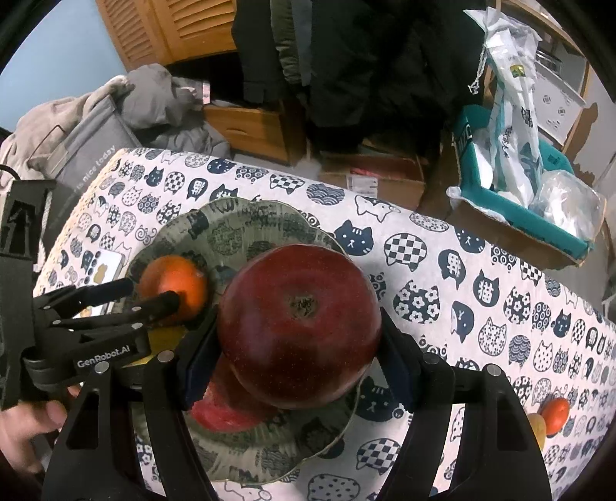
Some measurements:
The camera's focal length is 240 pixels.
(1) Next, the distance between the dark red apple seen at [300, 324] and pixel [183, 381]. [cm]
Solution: about 4.6 centimeters
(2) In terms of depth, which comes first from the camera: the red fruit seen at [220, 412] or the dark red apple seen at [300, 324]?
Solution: the dark red apple
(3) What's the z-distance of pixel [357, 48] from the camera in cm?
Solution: about 26.0 centimeters
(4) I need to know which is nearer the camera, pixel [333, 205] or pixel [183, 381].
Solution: pixel [183, 381]
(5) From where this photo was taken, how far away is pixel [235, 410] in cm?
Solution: about 12.5 centimeters
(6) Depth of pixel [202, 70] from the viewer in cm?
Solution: about 64.5 centimeters
